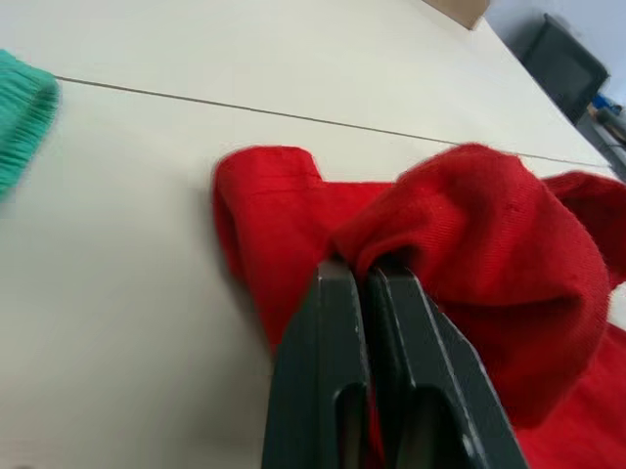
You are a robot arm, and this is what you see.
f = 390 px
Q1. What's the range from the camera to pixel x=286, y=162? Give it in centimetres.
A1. 15.4cm

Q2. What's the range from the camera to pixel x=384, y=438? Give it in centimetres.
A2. 6.5cm

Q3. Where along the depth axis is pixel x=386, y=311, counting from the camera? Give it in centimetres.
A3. 6.7cm

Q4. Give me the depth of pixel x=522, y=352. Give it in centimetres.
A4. 8.6cm

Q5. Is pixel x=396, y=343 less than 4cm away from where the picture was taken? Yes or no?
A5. no

